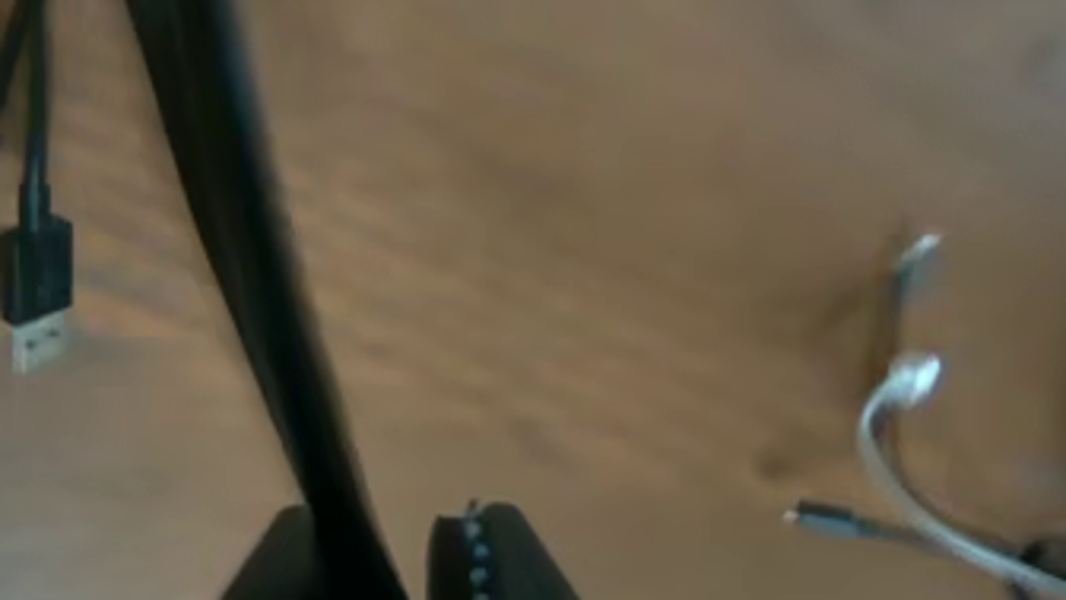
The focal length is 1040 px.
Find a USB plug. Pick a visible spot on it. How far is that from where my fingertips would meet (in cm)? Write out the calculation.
Where the fingertips would meet: at (390, 563), depth ≈ 9.5 cm
USB plug: at (36, 246), depth ≈ 29.0 cm
Forward = object depth - fingertip depth = 29.0 - 9.5 = 19.5 cm
Right of the fingertips ≈ -10.2 cm
Down from the fingertips ≈ -2.0 cm
Total distance = √(forward² + right² + down²) = √(19.5² + (-10.2)² + (-2.0)²) = 22.1 cm
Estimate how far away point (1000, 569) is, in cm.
50.9
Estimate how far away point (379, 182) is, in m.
0.347
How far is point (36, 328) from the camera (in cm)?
28.9
